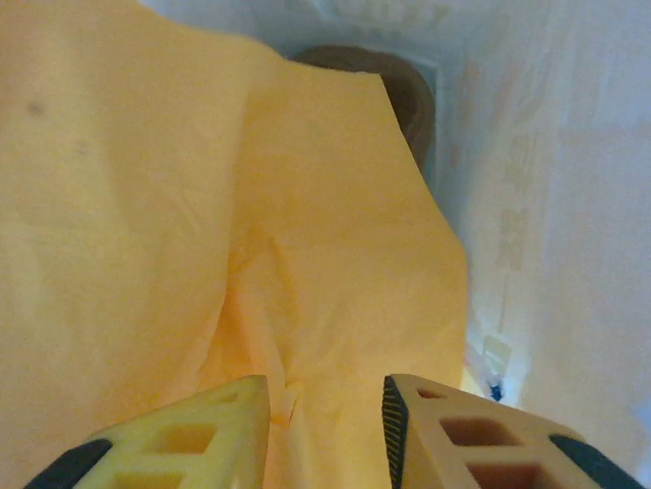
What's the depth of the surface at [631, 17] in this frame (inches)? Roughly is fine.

3 inches

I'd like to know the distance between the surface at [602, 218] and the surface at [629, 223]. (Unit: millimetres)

8 millimetres

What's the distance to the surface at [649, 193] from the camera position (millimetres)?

80 millimetres

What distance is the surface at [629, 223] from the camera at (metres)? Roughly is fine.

0.08 metres

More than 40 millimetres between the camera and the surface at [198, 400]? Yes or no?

yes

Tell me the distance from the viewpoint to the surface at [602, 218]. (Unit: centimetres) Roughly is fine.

9 centimetres

